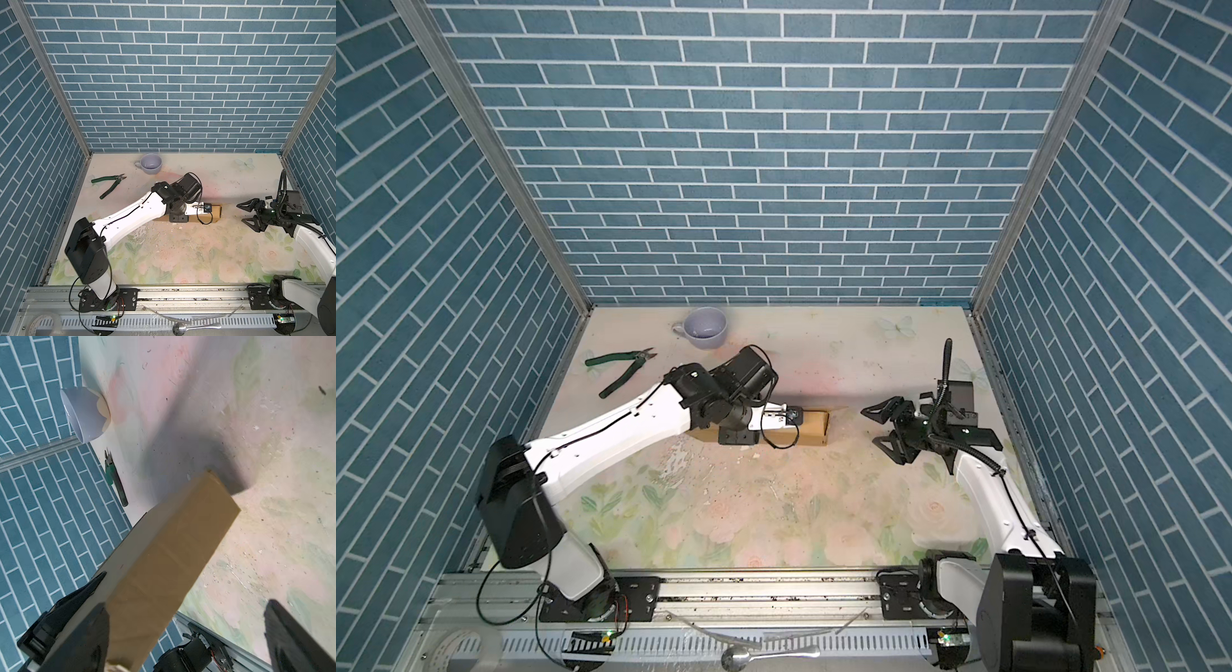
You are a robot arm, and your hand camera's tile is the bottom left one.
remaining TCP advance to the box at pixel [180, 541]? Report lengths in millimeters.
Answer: ~89 mm
